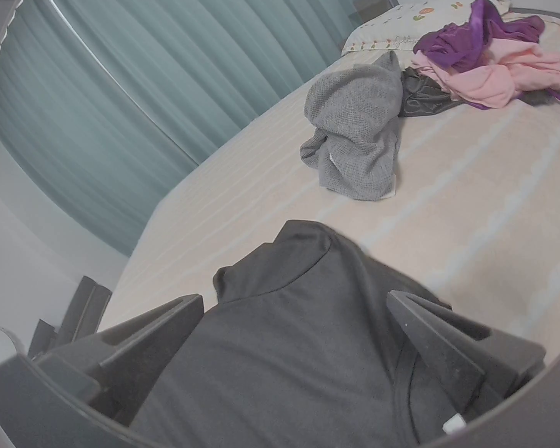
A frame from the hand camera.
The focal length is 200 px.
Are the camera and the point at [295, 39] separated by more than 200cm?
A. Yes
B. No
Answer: B. No
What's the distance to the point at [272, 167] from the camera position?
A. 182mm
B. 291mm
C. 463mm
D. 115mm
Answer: C. 463mm
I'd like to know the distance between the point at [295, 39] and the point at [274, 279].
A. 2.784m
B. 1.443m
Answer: B. 1.443m
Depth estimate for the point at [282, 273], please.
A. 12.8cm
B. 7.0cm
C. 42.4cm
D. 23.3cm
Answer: D. 23.3cm
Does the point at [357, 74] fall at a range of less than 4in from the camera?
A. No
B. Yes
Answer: A. No
